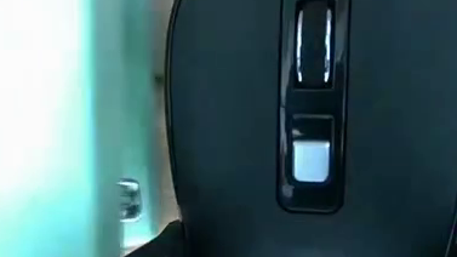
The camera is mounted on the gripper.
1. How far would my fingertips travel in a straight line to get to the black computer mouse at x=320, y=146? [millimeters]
About 40 mm from the black computer mouse at x=320, y=146.
